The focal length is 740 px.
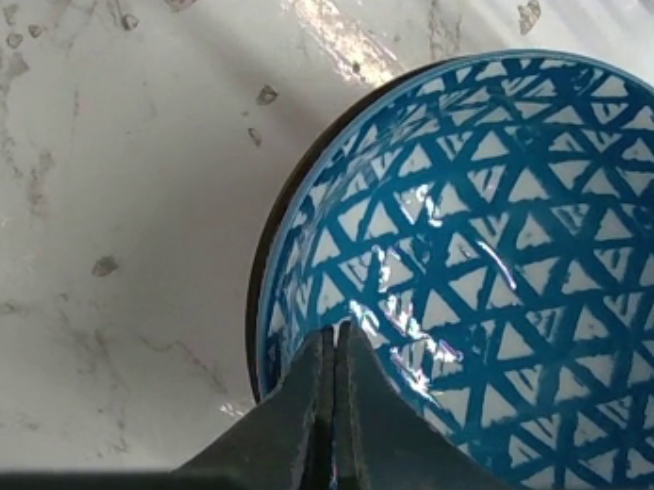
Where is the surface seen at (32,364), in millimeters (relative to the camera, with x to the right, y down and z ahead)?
(-77, 32, 196)

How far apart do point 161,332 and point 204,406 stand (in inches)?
1.00

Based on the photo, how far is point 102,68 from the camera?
0.624ft

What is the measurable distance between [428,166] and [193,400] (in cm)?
9.3

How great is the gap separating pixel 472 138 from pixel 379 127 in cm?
4.1

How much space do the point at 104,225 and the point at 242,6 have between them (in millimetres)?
69

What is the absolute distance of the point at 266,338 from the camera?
0.455 feet

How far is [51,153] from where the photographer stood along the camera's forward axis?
0.189 m

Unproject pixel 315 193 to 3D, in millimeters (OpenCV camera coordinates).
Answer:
(-2, -10, 143)

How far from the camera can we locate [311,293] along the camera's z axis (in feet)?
0.596

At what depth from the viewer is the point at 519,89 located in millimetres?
163

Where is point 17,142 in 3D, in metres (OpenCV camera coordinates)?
(-0.077, -0.026, 0.187)

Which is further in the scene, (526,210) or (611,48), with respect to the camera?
(611,48)

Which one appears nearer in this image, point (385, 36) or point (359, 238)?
point (359, 238)

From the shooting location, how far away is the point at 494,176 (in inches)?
7.50

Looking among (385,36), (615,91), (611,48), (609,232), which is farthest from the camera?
(611,48)

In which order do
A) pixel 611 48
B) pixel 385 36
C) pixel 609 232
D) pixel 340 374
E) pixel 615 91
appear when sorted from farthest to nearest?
pixel 611 48, pixel 385 36, pixel 609 232, pixel 615 91, pixel 340 374

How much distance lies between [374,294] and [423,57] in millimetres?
73

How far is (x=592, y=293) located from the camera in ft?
0.628

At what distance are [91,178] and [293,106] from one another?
57 mm

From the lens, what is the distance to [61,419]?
7.87 inches

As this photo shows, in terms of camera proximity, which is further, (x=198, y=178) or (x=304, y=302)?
(x=198, y=178)

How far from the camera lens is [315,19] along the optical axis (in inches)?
8.06
